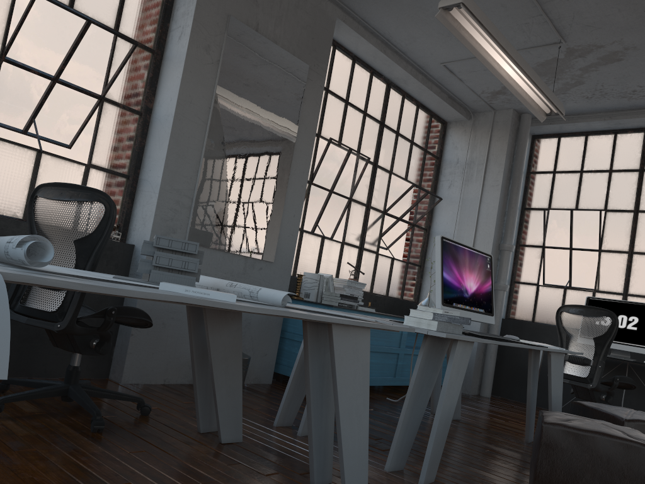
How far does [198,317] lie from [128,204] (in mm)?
1512

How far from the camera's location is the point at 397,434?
2700mm

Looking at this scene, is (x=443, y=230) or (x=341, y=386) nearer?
(x=341, y=386)

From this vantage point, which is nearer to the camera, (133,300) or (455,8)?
(455,8)

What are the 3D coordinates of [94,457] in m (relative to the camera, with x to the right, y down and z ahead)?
(-0.88, 0.77, 2.16)

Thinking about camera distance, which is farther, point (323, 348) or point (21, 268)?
point (323, 348)

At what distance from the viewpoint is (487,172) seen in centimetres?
644

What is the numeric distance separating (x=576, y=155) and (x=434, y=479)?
507 cm

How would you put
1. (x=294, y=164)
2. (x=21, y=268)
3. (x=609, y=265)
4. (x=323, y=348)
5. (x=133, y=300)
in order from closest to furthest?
(x=21, y=268) < (x=323, y=348) < (x=133, y=300) < (x=294, y=164) < (x=609, y=265)

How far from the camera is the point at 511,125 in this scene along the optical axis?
20.9 feet

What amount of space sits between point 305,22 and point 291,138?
962 millimetres

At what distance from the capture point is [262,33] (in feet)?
13.8

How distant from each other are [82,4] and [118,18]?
0.79 ft

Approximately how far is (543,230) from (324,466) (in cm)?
507

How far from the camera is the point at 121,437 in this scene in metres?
2.48

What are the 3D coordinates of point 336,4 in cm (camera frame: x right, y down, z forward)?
(12, -217, 479)

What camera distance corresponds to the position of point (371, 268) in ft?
19.7

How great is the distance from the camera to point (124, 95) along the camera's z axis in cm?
377

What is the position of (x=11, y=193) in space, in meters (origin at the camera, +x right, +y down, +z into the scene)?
(-1.84, -0.38, 3.30)

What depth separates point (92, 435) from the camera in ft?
7.94

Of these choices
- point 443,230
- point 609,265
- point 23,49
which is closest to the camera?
point 23,49

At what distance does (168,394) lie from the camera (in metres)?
3.50

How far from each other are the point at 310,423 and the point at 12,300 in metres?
1.57
